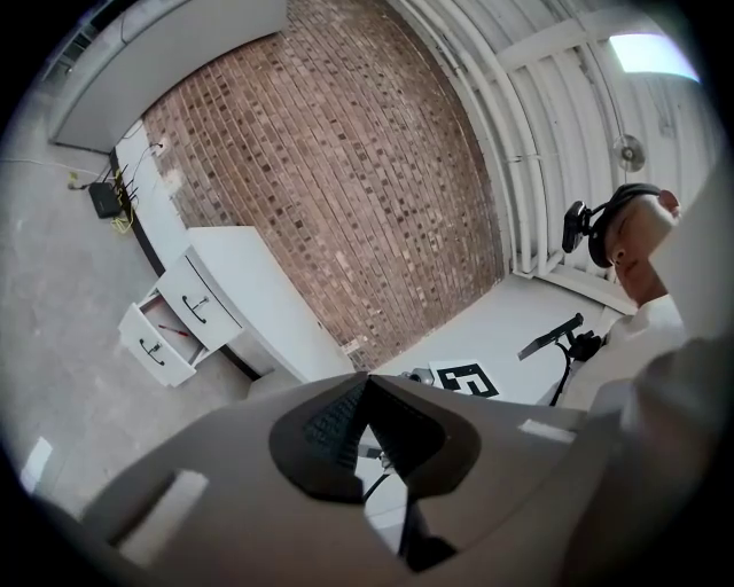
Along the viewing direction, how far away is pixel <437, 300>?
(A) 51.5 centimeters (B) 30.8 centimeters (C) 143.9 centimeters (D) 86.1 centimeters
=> (C) 143.9 centimeters
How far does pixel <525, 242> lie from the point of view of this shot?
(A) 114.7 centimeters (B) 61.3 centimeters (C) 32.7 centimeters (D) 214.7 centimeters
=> (A) 114.7 centimeters
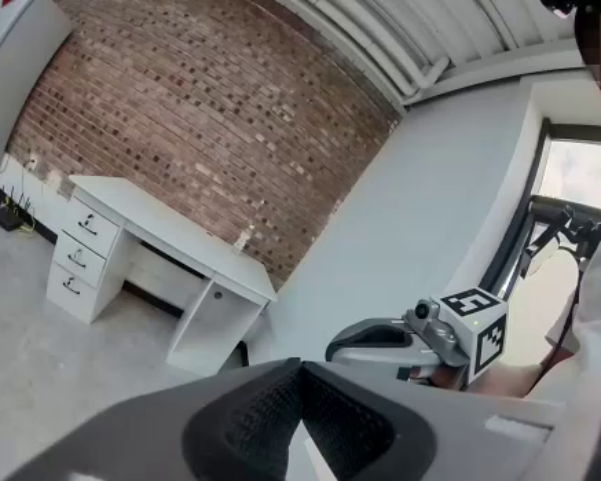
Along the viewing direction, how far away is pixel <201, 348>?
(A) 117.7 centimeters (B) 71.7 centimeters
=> (A) 117.7 centimeters
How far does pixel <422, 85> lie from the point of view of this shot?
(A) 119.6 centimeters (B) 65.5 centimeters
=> (A) 119.6 centimeters
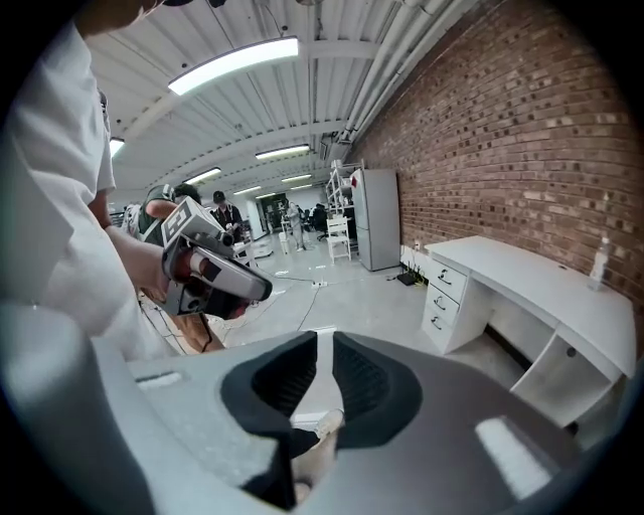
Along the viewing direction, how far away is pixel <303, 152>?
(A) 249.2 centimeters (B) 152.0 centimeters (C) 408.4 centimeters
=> (C) 408.4 centimeters
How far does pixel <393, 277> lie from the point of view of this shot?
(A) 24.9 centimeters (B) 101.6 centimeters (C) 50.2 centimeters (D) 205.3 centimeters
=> (D) 205.3 centimeters
